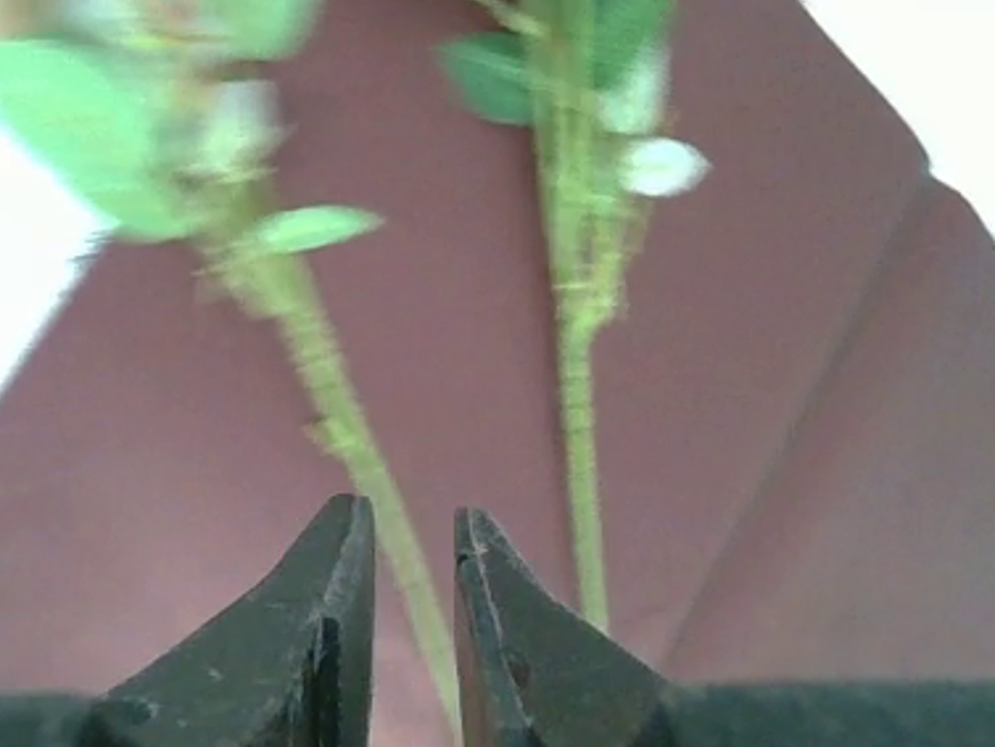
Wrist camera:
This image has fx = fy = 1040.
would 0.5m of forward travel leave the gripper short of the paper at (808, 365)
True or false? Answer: false
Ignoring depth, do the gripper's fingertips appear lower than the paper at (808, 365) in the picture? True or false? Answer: True.
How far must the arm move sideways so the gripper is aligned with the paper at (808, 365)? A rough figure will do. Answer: 0.16m right to line up with the paper at (808, 365).
